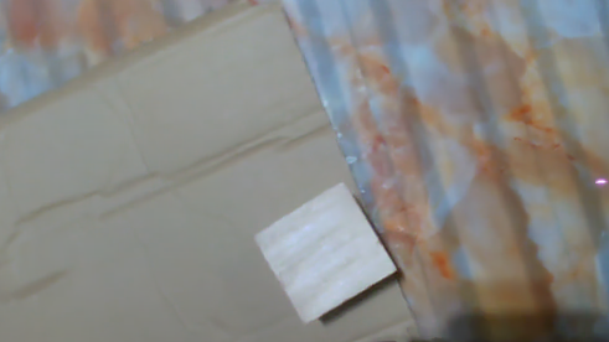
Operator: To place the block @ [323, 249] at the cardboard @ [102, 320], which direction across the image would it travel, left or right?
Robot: left
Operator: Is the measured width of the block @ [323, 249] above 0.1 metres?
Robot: nope
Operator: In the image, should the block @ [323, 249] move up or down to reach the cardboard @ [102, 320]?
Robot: down
